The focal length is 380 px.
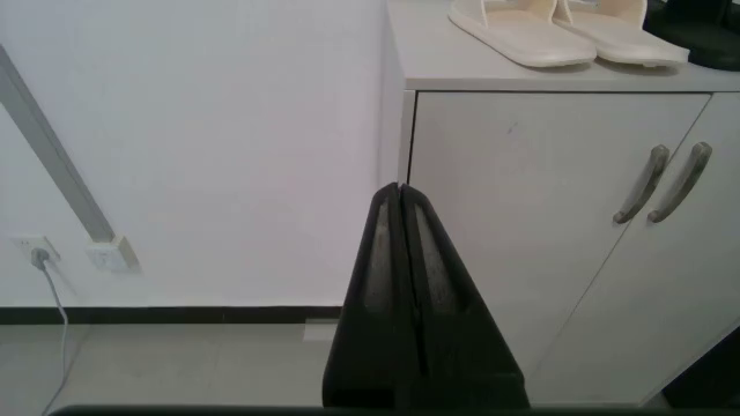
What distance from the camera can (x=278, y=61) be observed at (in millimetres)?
441

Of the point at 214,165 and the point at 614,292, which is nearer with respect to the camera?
the point at 614,292

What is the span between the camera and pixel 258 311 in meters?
0.724

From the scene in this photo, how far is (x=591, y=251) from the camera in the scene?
1.123ft

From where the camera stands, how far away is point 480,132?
0.832 ft

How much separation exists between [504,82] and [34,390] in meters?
0.882

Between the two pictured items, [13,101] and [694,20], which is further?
[13,101]

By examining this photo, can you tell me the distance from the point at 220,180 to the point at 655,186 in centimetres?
50.1

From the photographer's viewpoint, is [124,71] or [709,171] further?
[124,71]

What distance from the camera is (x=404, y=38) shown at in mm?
286

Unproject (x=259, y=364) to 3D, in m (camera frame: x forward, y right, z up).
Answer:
(0.696, -0.203, -0.282)

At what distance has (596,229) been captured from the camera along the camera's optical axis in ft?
1.061

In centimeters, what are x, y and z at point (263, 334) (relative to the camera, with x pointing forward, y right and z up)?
(73.6, -20.7, -23.9)

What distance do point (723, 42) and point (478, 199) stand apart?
0.202m

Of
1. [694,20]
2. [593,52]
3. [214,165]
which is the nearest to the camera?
[593,52]

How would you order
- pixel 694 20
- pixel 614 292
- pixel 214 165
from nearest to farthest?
pixel 694 20 < pixel 614 292 < pixel 214 165

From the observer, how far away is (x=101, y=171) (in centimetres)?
52.0

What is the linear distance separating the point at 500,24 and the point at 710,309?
15.92 inches

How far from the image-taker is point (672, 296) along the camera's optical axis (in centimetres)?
39.7

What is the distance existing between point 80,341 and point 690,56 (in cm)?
96.4

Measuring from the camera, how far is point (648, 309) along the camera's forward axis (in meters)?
0.410

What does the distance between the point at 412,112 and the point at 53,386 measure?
80.7 centimetres

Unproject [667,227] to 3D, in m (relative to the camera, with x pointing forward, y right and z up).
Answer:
(0.327, 0.264, -0.012)
